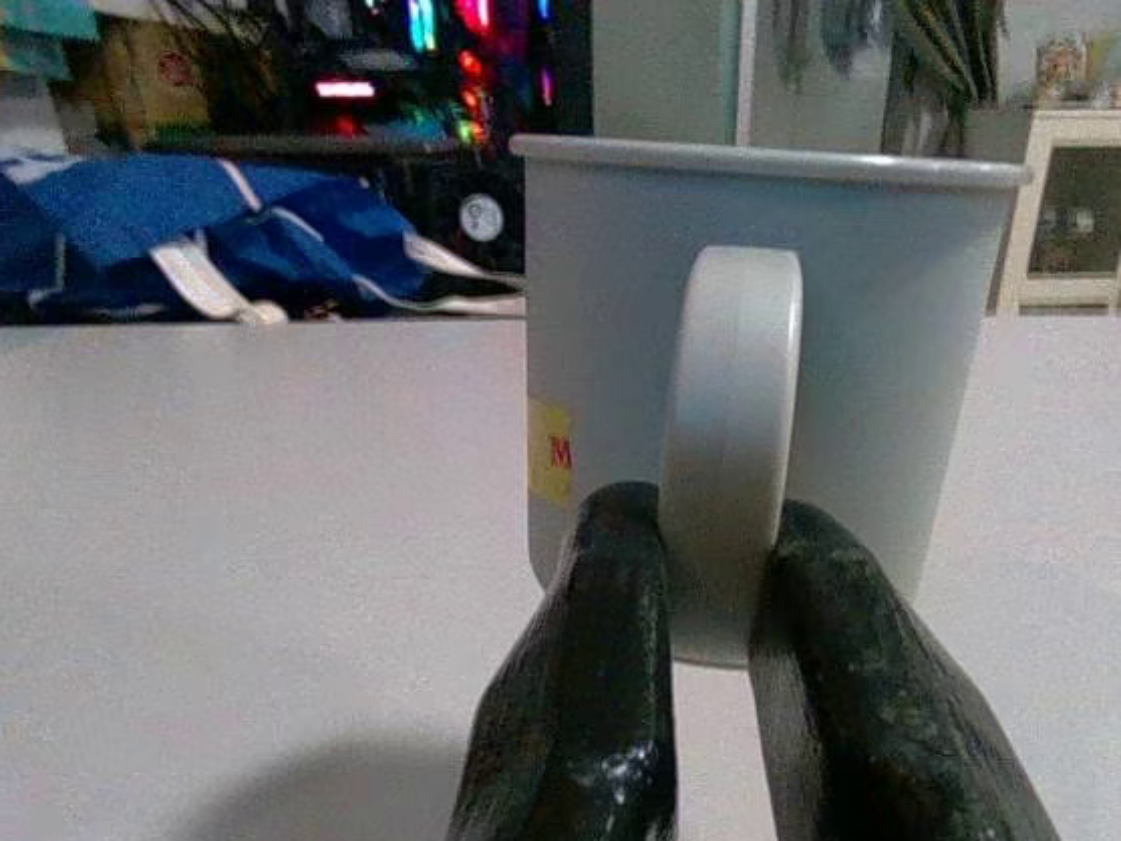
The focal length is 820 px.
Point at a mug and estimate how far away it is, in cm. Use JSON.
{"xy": [773, 345], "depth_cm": 8.4}
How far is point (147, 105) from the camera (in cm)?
95.3
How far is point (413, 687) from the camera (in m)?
0.217
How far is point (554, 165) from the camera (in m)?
0.115
